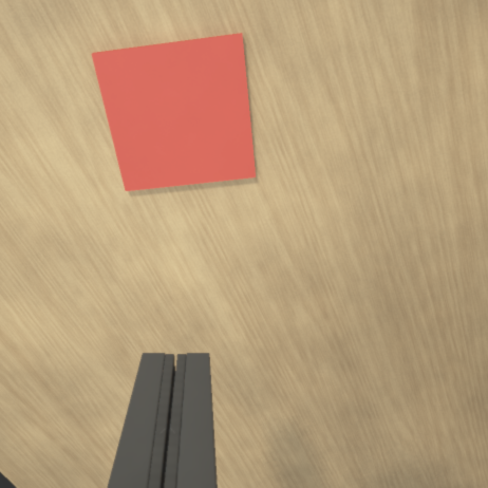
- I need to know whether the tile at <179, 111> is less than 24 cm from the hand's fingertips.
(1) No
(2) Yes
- 2
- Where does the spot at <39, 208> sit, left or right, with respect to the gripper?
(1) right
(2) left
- 2
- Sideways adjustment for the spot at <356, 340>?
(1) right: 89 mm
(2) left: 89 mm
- 1
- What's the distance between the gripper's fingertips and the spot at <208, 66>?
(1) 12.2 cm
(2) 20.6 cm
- 1
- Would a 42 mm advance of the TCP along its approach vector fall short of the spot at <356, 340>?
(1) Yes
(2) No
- 1
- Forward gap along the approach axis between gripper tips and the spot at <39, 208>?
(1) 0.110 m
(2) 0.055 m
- 1
